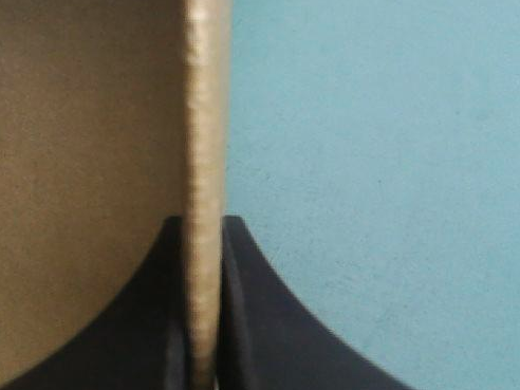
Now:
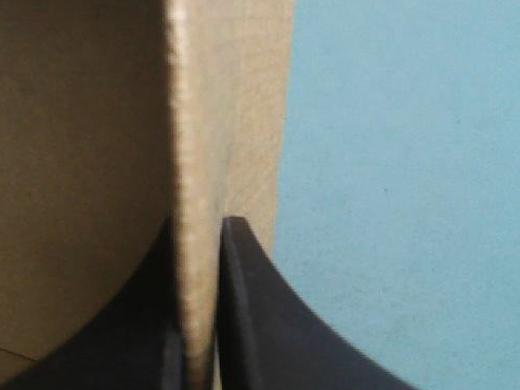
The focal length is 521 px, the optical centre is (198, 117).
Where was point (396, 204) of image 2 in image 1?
[390, 195]
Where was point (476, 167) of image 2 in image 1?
[476, 158]
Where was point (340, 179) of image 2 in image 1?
[333, 171]
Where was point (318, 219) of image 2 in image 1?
[310, 209]
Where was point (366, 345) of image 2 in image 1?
[354, 330]
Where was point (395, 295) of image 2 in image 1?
[386, 283]
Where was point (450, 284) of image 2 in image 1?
[445, 274]
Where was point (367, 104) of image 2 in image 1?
[362, 98]
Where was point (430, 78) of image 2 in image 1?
[429, 71]
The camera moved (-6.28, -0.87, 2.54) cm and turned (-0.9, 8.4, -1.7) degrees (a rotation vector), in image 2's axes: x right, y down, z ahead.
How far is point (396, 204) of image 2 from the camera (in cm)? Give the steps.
Match in image 1: (390, 195)
Lens distortion: small
Corrected for the turn = (390, 195) rotated by (0.9, -8.4, 1.7) degrees = (305, 188)
Parallax in x = 305 - 396 = -91 px
Pixels from centre = 305 - 198 = 107 px
Depth = (focal length × move right - pixels from centre × move ahead) / parallax = (521 × (-6.28) - 107 × 2.54) / (-91) = (-3271.88 - 271.78) / (-91) = -3543.66 / (-91) = 38.9 cm
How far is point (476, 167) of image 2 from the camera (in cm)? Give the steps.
Match in image 1: (476, 158)
Lens distortion: small
Corrected for the turn = (476, 158) rotated by (0.9, -8.4, 1.7) degrees = (383, 154)
Parallax in x = 383 - 476 = -93 px
Pixels from centre = 383 - 198 = 185 px
Depth = (focal length × move right - pixels from centre × move ahead) / parallax = (521 × (-6.28) - 185 × 2.54) / (-93) = (-3271.88 - 469.9) / (-93) = -3741.78 / (-93) = 40.2 cm
